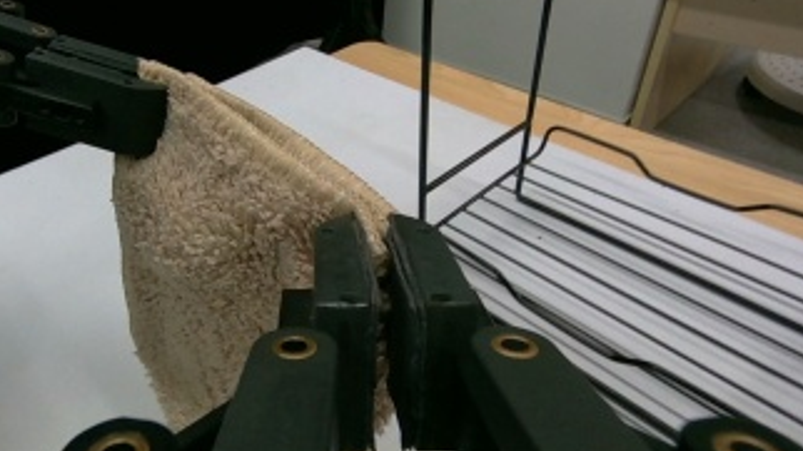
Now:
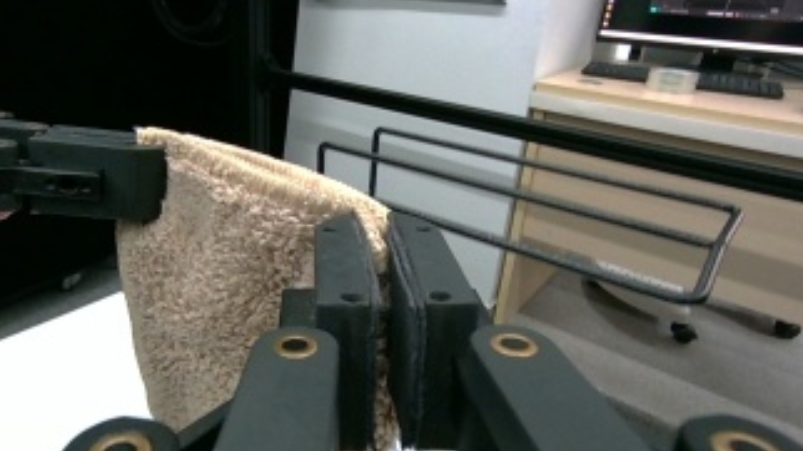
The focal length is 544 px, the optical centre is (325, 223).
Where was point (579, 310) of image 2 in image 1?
[732, 124]
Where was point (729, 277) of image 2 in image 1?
out of view
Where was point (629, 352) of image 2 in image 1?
[794, 166]
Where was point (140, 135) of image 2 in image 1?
moved
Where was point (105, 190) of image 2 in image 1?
moved
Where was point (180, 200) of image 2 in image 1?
moved
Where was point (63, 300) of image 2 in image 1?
hidden
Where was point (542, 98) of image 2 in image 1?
out of view
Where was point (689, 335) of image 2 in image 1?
out of view
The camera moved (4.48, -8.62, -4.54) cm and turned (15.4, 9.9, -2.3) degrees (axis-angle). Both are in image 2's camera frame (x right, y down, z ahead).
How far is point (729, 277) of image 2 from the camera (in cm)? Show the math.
Same point in image 1: out of view, so can't triangulate
Depth ~ 120.2 cm
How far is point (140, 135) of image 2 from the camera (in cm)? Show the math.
Same point in image 1: it moved, so can't triangulate
Depth ~ 17.5 cm
